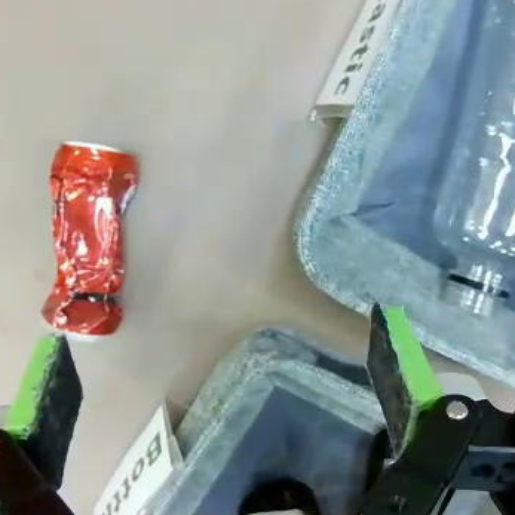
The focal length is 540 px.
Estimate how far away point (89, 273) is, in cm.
33.0
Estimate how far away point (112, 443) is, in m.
0.363
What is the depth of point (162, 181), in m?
0.366
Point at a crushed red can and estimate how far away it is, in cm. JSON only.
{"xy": [94, 178], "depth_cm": 32.3}
